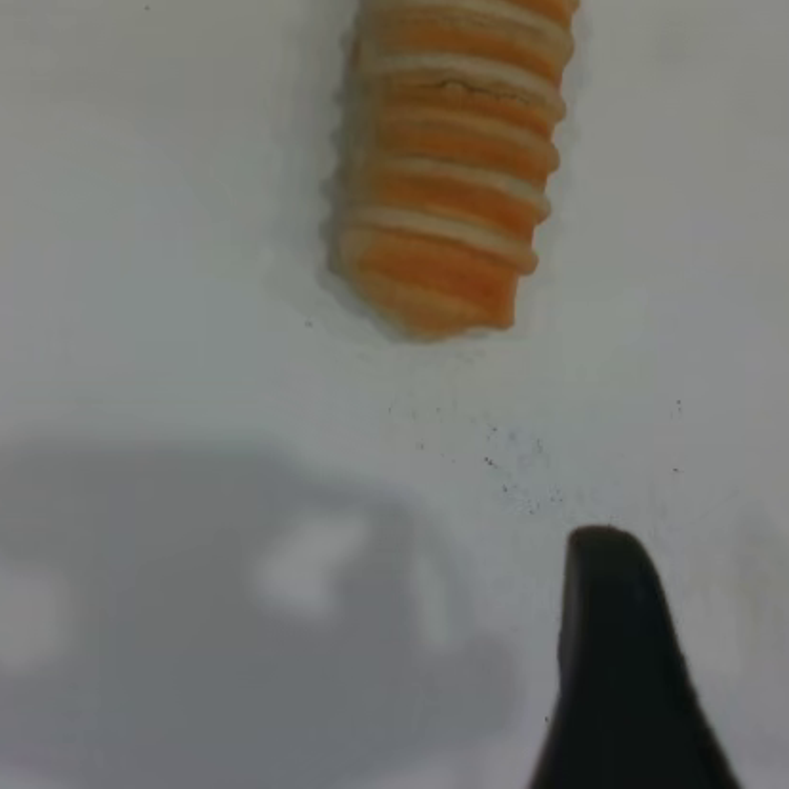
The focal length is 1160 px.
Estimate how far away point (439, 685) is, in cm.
33.6
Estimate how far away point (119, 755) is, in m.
0.32
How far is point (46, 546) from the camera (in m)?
0.32
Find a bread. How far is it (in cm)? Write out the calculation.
Pixel: (465, 44)
Edges: (356, 90), (562, 115)
Apparent size = √((562 − 356)² + (115 − 90)²) = 208 px
Real size ≈ 6.0 cm
Distance from the camera = focal length × real size ÷ apparent size = 1160 × 6.0 ÷ 208 = 33.5 cm
